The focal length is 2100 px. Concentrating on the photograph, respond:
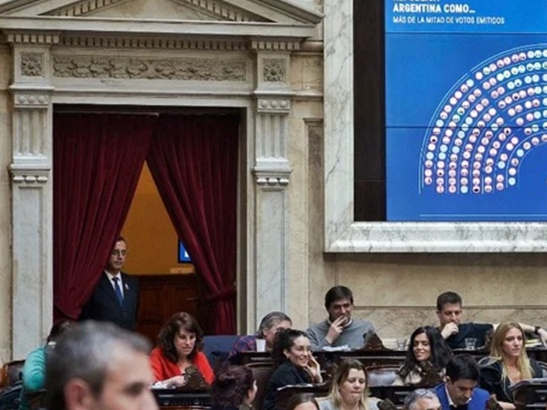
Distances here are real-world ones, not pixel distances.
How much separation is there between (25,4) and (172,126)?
1.53 meters

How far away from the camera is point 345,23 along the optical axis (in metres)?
16.0

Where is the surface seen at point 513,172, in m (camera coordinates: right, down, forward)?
(1.86, -0.25, 16.22)

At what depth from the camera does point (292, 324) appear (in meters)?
15.9

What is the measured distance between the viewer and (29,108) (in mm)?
15572

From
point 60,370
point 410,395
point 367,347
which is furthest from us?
point 367,347

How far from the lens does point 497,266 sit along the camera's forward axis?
1620cm

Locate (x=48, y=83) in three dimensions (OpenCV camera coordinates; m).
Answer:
(-1.66, -0.90, 15.62)

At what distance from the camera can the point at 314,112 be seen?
1609 centimetres

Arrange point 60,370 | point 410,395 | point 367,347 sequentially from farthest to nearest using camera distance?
1. point 367,347
2. point 410,395
3. point 60,370

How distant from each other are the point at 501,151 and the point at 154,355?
3.91 metres

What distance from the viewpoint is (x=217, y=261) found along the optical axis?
16265 mm

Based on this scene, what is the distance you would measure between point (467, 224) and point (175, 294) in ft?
14.5

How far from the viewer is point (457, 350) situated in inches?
560

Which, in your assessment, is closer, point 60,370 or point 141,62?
point 60,370

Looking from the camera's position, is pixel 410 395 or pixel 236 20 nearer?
pixel 410 395

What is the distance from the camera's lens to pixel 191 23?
621 inches

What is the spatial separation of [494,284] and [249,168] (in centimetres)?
210

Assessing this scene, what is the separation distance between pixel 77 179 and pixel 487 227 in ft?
10.3

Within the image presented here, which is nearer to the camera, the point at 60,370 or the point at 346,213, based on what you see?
the point at 60,370

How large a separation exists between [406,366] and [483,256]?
3421 millimetres

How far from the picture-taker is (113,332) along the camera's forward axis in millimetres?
3495

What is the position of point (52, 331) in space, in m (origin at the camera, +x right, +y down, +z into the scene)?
(-1.50, 0.86, 14.32)
